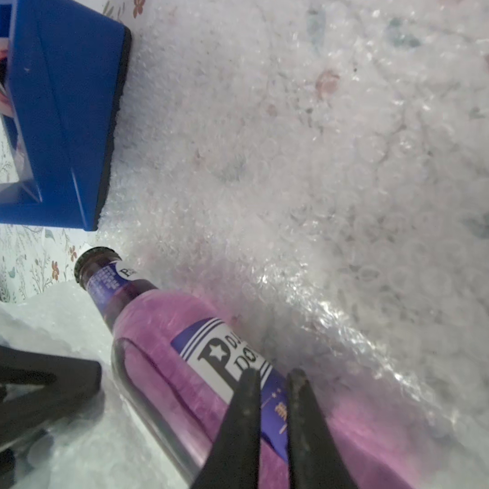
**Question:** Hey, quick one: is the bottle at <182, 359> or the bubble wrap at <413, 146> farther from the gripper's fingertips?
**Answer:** the bubble wrap

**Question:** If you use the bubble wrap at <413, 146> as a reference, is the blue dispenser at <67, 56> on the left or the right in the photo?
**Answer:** left

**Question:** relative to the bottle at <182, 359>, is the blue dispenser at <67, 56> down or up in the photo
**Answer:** up

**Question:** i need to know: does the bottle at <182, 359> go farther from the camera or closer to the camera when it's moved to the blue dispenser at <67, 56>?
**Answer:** farther

